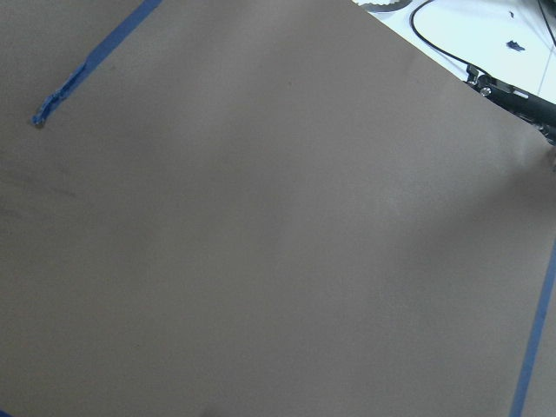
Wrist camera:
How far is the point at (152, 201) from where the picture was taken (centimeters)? 27
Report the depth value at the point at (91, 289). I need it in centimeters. 24
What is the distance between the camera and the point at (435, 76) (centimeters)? 37
